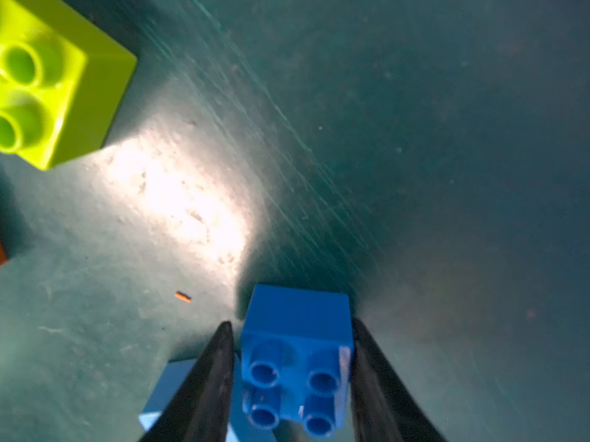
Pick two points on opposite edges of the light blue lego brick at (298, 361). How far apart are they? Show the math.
True size ≈ 3.0 cm
Edge pixels: (242, 355), (350, 368)
Size in the image = sqrt((350 - 242)^2 + (368 - 355)^2) = 109 px
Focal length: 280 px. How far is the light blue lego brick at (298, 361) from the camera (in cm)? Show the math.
Depth = focal length * true size / size in the image = 280 * 3.0 / 109 = 7.7 cm
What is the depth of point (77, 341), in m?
0.116
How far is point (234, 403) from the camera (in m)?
0.096
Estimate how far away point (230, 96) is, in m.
0.079
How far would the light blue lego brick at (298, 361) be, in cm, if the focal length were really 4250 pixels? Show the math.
Depth = focal length * true size / size in the image = 4250 * 3.0 / 109 = 117.0 cm
